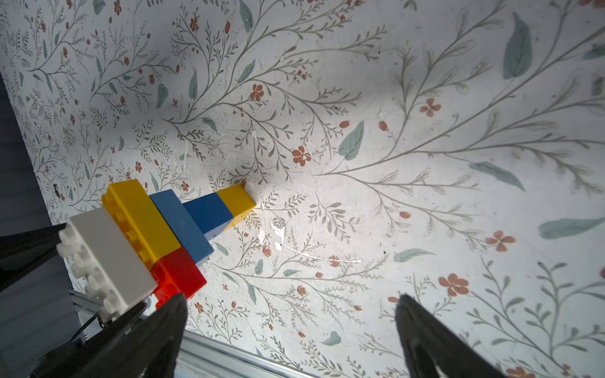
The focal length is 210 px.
Still short of the yellow lego brick at (129,205) after the jaws advance 0.041 m straight ahead?
Yes
From the fingertips, how far forward (along the gripper axis) is the blue brick at (187,232)? Reply in plain English.
Around 0.073 m forward.
Say whether the arm needs to shift left or right to align with the yellow lego brick at (129,205). Reply in plain English.
Left, as far as I can tell.
Which way must you shift to be aligned with the blue brick at (187,232): left or right? Reply in plain English.
Should be left.
in gripper frame, up/down to the yellow lego brick at (129,205)? Reply in plain English.
0.009 m up in the tool frame.
